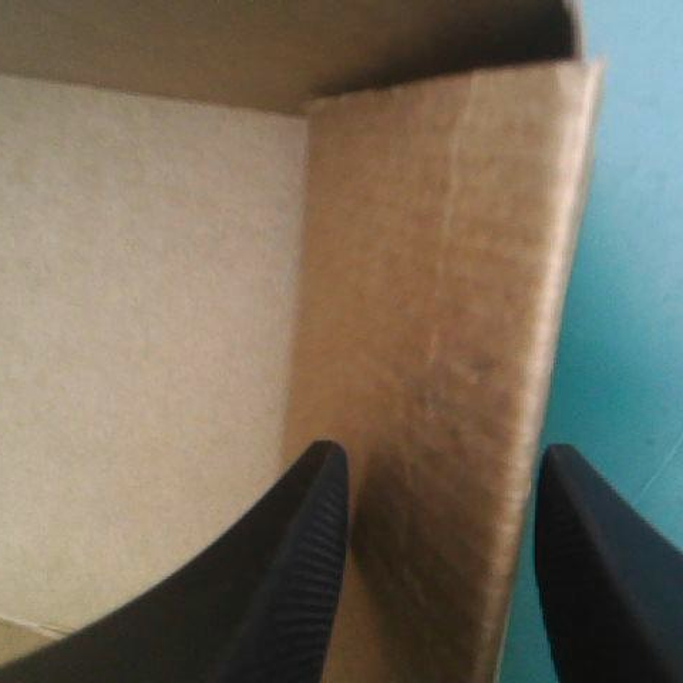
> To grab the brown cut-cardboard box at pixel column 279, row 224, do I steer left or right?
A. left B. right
A
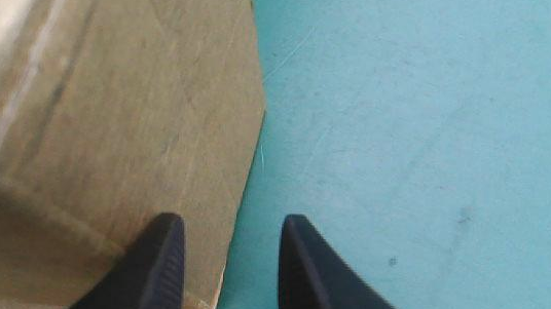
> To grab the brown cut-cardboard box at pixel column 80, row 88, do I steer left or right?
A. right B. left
B
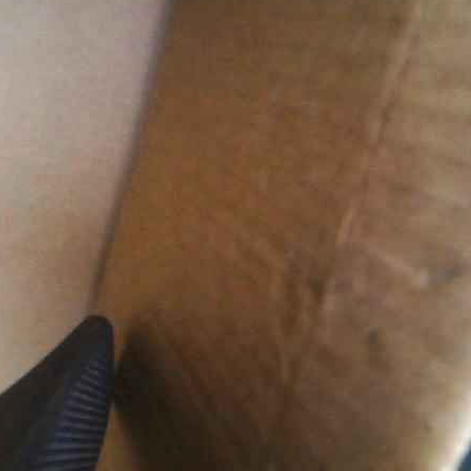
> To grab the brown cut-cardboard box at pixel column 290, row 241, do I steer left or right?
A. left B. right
B
